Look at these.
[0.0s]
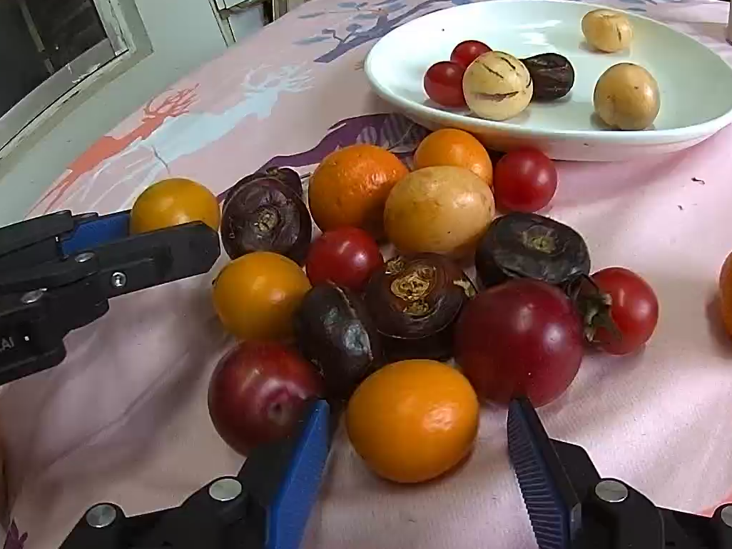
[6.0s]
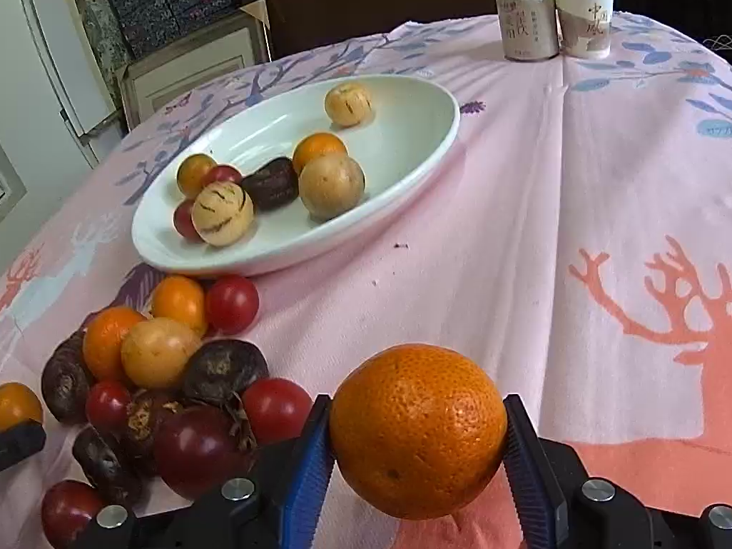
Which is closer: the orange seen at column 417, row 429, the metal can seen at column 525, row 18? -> Between the orange seen at column 417, row 429 and the metal can seen at column 525, row 18, the one more in the foreground is the orange.
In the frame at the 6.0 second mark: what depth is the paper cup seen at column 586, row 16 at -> The paper cup seen at column 586, row 16 sits 36.9 cm from the camera.
